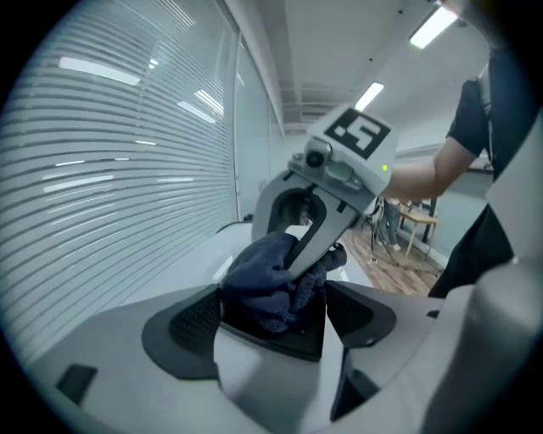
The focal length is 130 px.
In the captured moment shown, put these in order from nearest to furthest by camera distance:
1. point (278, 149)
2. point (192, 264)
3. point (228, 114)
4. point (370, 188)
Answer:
point (370, 188) < point (192, 264) < point (228, 114) < point (278, 149)

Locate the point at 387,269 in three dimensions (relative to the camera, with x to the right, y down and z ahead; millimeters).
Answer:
(1782, 800, 1506)

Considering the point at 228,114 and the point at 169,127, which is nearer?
the point at 169,127

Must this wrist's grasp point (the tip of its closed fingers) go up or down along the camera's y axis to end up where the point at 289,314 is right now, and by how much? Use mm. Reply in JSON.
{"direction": "down", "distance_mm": 32}

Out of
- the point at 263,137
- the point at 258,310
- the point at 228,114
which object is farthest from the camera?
the point at 263,137

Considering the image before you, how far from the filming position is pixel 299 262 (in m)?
0.119

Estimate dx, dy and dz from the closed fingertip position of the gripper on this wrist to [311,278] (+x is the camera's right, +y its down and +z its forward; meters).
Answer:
(0.029, 0.004, 0.001)

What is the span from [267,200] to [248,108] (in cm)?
117.5

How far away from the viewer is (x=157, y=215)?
31.4 cm

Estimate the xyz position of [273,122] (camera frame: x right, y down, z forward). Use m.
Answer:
(0.022, -1.608, 1.860)

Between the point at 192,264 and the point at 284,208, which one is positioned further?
the point at 192,264

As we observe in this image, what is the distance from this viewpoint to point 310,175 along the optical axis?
13.8 centimetres

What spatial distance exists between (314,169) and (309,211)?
0.050 m

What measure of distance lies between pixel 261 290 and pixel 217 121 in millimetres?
772

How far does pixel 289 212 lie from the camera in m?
0.153

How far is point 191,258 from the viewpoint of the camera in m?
0.198

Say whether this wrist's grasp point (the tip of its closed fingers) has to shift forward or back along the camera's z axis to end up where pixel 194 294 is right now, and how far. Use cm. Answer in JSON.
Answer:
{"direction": "back", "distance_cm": 6.3}

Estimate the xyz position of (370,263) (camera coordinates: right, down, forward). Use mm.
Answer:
(1589, 740, 1714)

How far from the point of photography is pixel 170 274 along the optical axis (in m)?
0.150

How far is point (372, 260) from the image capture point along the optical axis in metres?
1.767

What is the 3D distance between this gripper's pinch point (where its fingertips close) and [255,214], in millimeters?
70

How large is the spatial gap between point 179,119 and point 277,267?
1.880ft

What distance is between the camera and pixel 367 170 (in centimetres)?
10.8

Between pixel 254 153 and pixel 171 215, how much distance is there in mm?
984

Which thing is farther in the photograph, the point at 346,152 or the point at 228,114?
the point at 228,114

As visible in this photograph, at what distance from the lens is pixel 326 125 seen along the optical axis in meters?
0.118

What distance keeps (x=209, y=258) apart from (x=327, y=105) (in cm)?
439.0
